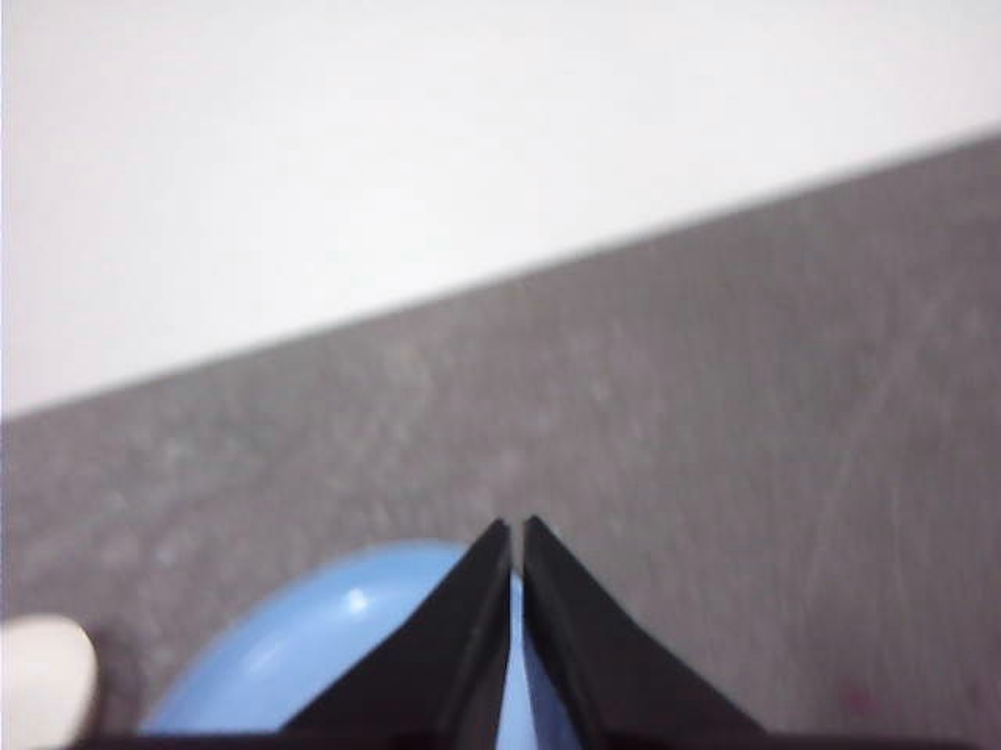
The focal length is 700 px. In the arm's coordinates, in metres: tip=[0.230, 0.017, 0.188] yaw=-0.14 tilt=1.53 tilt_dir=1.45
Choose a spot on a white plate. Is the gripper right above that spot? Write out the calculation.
White plate: at (46, 674)
Where the gripper would land: below the image
Error right in the image ≈ -0.337 m
Error up in the image ≈ 0.200 m
Image right, in the arm's axes = (cos(yaw), sin(yaw)) = (cos(-0.14), sin(-0.14)) = (0.990, -0.140)
Image up, in the arm's axes = (-sin(yaw), cos(yaw)) = (0.140, 0.990)
Move = error right × image right + error up × image up = -0.337 × (0.990, -0.140) + 0.200 × (0.140, 0.990) = (-0.306, 0.245) m
Goal = tip + move = (0.230, 0.017) + (-0.306, 0.245) = (-0.076, 0.262) m
Length of the move = √((-0.306)² + 0.245²) = 0.392 m
Lined up (within 0.02 m)? 0.392 ≥ 0.02, so no
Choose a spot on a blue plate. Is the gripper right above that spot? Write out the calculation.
Blue plate: at (346, 641)
Where the gripper would land: below the image
Error right in the image ≈ -0.146 m
Error up in the image ≈ 0.170 m
Image right, in the arm's axes = (cos(yaw), sin(yaw)) = (cos(-0.14), sin(-0.14)) = (0.990, -0.140)
Image up, in the arm's axes = (-sin(yaw), cos(yaw)) = (0.140, 0.990)
Move = error right × image right + error up × image up = -0.146 × (0.990, -0.140) + 0.170 × (0.140, 0.990) = (-0.121, 0.189) m
Goal = tip + move = (0.230, 0.017) + (-0.121, 0.189) = (0.109, 0.206) m
Length of the move = √((-0.121)² + 0.189²) = 0.224 m
Lined up (within 0.02 m)? 0.224 ≥ 0.02, so no
